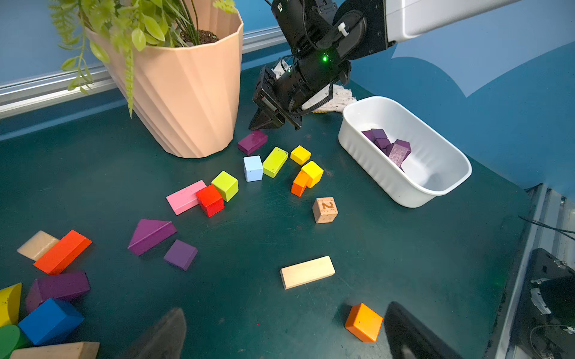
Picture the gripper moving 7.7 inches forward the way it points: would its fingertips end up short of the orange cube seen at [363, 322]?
no
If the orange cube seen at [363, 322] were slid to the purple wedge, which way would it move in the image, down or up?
up
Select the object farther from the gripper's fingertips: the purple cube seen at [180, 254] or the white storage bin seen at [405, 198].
the white storage bin
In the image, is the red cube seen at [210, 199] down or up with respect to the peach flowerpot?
down
